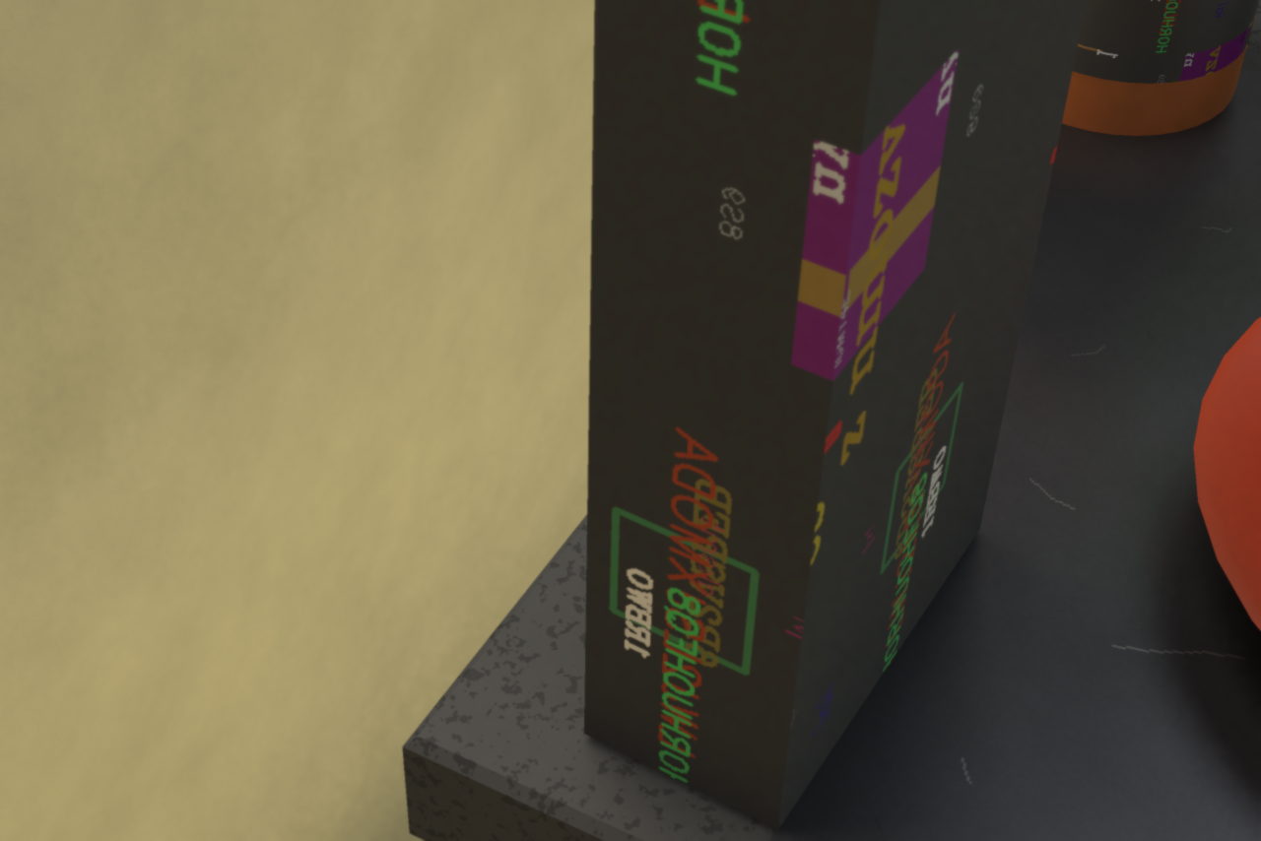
How much extra distance from the camera does the spot at [458, 748] have compared with the spot at [741, 187]? In m, please. Answer: 0.092
how far away is the spot at [876, 588] from the camera in this shot
In m, please. Answer: 0.334
camera to the spot at [999, 89] distance pls
In m, please. Answer: 0.287
Estimate how far from the lens the spot at [717, 279] is. In m, please. Answer: 0.270
distance camera the spot at [987, 17]
In m, please. Answer: 0.269
Can you tell how far the spot at [807, 218] is from the camera? In m, please. Answer: 0.255
